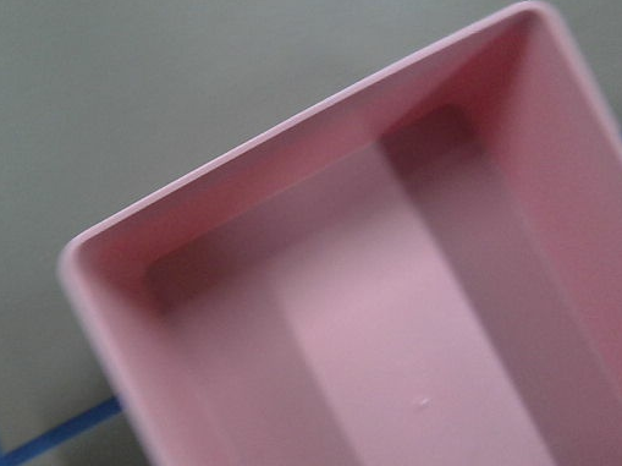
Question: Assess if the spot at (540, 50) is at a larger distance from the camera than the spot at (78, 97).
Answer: no

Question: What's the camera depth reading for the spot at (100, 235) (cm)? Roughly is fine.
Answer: approx. 24 cm

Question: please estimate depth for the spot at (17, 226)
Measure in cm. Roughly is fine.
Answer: approx. 33 cm

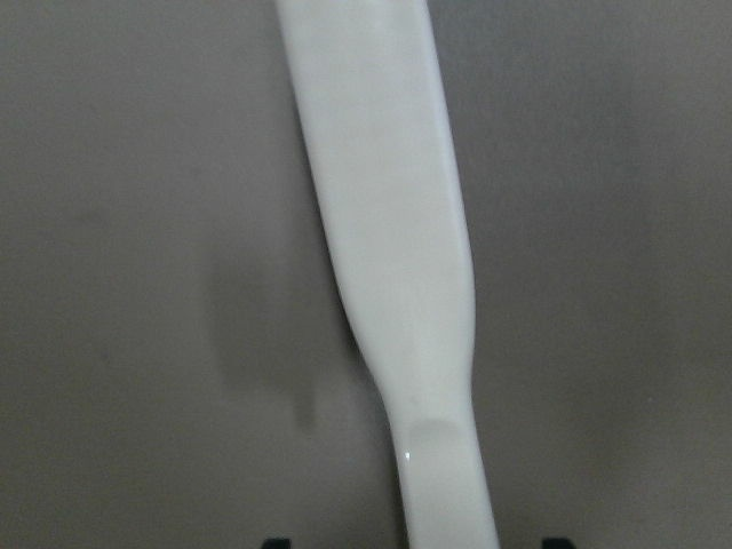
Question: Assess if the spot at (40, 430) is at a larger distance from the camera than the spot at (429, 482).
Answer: yes

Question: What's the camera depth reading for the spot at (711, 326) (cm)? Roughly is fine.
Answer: approx. 20 cm

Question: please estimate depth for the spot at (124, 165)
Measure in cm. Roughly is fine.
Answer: approx. 22 cm

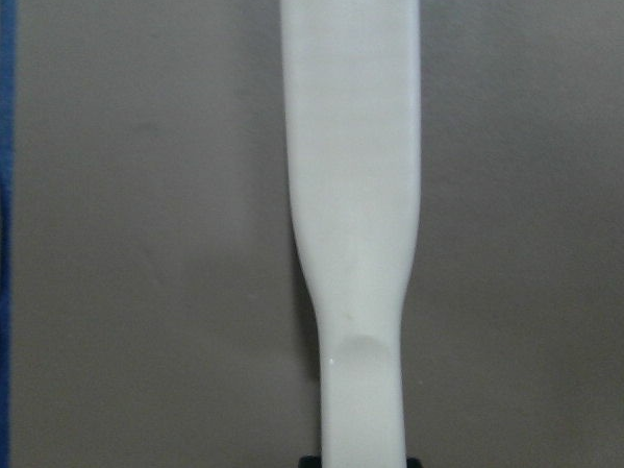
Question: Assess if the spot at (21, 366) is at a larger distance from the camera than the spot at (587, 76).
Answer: yes

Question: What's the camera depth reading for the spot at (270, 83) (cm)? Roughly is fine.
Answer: approx. 21 cm

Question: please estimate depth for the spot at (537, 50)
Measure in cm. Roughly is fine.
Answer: approx. 20 cm

